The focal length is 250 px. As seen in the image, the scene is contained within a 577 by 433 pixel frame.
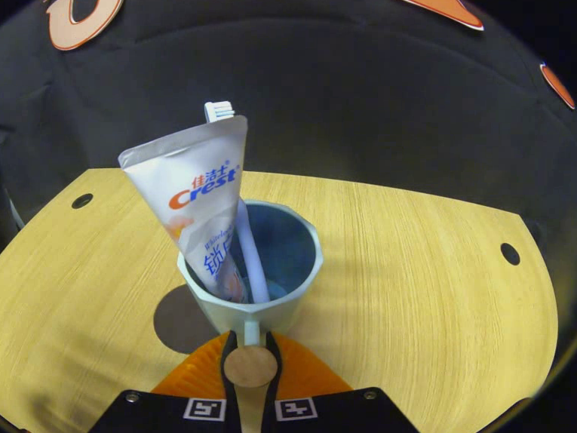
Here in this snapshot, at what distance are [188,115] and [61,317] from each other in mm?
402

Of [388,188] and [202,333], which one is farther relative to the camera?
[388,188]

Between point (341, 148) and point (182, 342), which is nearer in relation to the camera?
point (182, 342)

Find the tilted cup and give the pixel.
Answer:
(256, 308)

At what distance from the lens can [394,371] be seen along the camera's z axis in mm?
166

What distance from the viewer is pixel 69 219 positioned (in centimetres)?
31.2

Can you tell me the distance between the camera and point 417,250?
28.3 centimetres

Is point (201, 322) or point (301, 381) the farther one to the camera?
point (201, 322)

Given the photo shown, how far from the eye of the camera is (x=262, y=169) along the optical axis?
1.389ft

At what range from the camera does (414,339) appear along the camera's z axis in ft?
0.625

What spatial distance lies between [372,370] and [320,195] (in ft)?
0.899

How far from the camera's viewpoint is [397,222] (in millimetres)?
322

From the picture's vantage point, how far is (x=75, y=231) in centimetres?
28.9

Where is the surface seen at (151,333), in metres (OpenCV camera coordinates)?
(-0.130, 0.131, 0.183)

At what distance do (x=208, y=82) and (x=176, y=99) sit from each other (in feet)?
0.235

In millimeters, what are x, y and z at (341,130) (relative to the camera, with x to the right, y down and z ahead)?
(85, -148, 345)

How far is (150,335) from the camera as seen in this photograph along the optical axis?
7.16 inches

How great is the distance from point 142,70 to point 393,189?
0.485 metres
